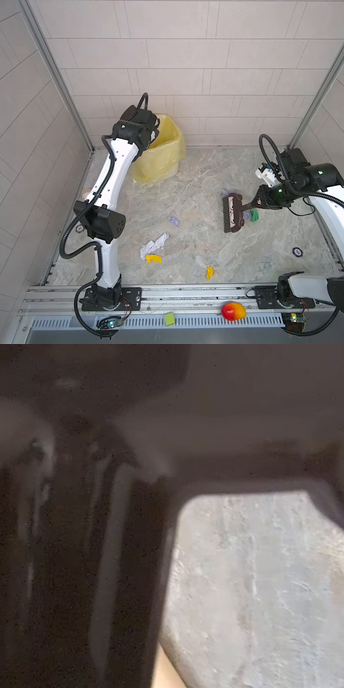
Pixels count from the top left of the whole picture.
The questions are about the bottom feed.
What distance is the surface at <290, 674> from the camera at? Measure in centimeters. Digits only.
39.2
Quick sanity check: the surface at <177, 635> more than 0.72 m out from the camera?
No.
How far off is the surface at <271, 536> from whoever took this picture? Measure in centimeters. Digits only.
39.1
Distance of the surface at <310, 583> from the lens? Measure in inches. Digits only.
14.9
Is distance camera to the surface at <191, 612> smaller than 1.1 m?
Yes.
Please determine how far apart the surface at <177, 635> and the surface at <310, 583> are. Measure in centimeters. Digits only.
12.1
